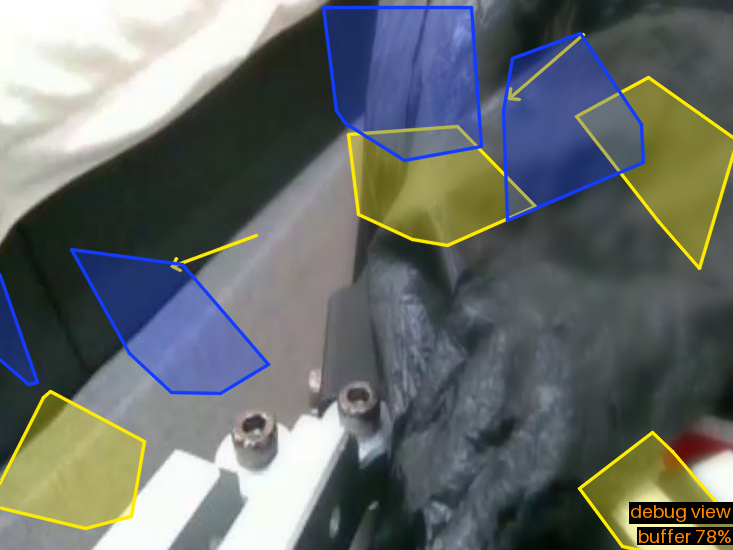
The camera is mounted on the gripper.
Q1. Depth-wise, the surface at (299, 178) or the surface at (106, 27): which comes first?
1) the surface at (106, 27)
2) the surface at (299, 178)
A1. 1

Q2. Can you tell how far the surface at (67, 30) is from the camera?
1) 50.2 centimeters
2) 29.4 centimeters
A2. 2

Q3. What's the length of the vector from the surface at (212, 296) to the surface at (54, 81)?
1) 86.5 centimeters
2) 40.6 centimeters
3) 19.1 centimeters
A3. 3

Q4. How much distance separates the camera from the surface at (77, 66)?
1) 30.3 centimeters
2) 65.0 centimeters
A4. 1

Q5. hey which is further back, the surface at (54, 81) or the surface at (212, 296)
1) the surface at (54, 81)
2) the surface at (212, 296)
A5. 2

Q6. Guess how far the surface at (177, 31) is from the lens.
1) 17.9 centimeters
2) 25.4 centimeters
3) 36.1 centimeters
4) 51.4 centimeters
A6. 3

